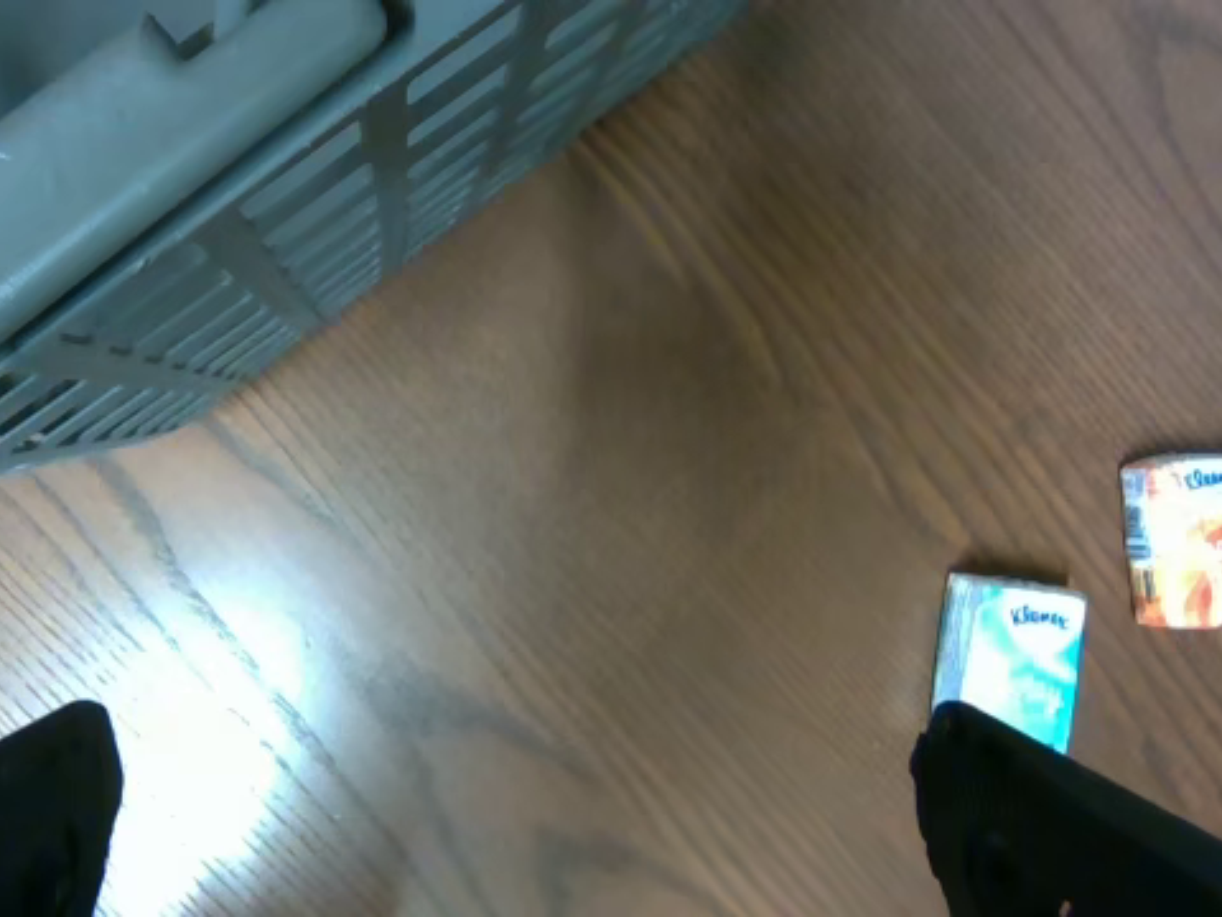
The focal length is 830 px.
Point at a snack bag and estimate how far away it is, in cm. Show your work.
Pixel: (1197, 495)
Edge pixels: (1190, 458), (1211, 624)
Size in pixels = sqrt((1211 - 1190)^2 + (624 - 458)^2) = 167 px
Actual size ≈ 7.3 cm
Depth = focal length * actual size / size in pixels = 830 * 7.3 / 167 = 36.3 cm
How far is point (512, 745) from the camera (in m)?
0.35
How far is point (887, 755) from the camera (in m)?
0.37
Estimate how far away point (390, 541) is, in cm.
35.0
